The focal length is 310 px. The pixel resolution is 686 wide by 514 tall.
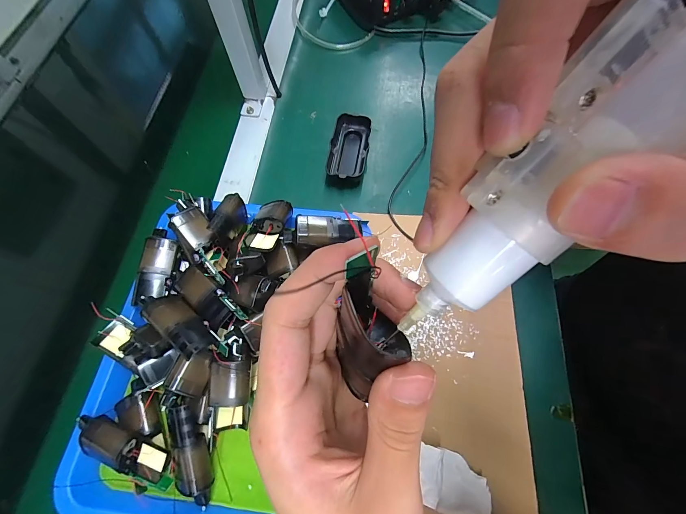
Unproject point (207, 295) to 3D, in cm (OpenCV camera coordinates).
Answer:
(-13.7, 3.9, 31.4)

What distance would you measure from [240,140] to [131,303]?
0.275 meters

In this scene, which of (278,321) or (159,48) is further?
(159,48)

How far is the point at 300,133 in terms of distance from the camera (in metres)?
0.484

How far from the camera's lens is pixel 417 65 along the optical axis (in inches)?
21.00

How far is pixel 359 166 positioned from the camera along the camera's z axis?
1.458 ft

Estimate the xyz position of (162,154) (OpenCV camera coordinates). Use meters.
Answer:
(-0.343, -0.195, 0.590)

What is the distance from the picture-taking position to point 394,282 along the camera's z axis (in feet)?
0.381

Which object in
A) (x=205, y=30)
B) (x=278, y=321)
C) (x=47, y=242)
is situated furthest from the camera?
(x=47, y=242)

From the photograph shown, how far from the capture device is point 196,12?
1.287 ft

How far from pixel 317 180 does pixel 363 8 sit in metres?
0.369

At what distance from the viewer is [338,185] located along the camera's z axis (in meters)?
0.440

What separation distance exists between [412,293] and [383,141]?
40.1cm

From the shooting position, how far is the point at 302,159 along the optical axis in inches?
18.26

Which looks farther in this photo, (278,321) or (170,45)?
(170,45)

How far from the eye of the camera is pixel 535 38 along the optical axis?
6.2cm

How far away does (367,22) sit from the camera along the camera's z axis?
0.577 m

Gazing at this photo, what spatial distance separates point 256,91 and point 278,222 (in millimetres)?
272

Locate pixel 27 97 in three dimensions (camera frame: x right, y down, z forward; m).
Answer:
(-0.597, -0.302, 0.587)

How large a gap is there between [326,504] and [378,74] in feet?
1.886

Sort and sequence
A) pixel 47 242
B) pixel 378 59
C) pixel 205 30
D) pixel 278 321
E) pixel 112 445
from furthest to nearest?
pixel 47 242 > pixel 378 59 > pixel 205 30 > pixel 112 445 > pixel 278 321

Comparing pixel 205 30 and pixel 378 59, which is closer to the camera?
pixel 205 30

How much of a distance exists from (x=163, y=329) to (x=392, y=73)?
50.9 cm
